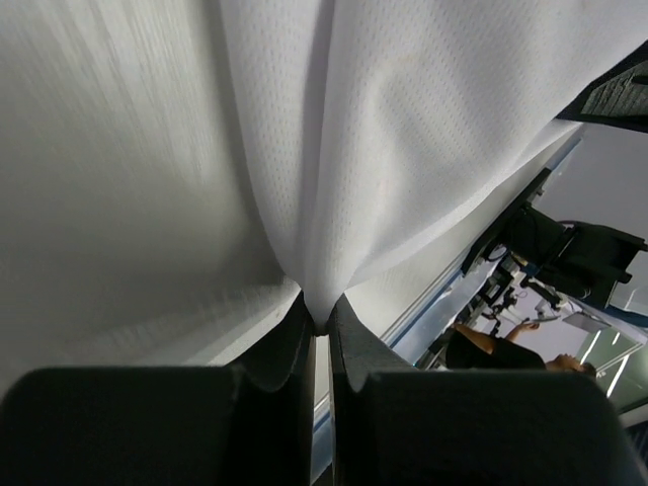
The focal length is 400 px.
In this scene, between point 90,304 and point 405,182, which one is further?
point 405,182

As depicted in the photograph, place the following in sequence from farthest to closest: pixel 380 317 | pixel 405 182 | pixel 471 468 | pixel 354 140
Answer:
pixel 380 317
pixel 405 182
pixel 354 140
pixel 471 468

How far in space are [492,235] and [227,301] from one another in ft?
1.43

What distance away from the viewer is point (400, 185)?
0.14m

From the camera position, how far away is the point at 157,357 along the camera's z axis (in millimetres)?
107

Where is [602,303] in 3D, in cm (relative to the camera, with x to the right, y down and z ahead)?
(31.9, 6.2, 45.2)

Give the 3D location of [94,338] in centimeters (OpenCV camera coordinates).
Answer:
(-4.9, 1.9, 8.4)

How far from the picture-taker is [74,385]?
0.03 meters

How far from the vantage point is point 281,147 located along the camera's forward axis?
93 millimetres

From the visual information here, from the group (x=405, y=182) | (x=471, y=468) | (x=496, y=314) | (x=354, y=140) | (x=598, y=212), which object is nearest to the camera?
(x=471, y=468)

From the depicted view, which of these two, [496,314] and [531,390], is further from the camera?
[496,314]

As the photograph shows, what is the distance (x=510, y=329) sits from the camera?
2.96 m

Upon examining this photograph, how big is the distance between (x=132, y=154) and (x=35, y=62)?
19mm

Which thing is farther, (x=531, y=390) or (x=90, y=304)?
(x=90, y=304)

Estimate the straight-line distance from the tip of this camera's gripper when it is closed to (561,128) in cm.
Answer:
18.2

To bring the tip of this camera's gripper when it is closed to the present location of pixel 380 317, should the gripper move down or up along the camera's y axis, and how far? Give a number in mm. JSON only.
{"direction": "down", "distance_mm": 33}

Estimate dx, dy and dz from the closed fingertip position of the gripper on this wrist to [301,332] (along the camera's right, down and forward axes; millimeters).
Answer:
(-4, 3, -51)

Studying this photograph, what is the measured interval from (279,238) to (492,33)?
0.09 meters

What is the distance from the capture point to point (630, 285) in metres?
0.43

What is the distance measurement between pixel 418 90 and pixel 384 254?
66 mm

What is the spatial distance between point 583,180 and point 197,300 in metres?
0.82

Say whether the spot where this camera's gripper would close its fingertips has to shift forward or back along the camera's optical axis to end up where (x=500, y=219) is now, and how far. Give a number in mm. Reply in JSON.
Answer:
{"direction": "forward", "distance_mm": 336}

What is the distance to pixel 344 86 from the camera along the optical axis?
94 mm

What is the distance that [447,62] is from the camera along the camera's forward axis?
11.2 cm

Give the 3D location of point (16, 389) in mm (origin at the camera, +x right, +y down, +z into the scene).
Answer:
(-26, 12, 33)

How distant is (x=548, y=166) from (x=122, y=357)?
629 millimetres

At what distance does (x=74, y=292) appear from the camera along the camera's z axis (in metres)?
0.07
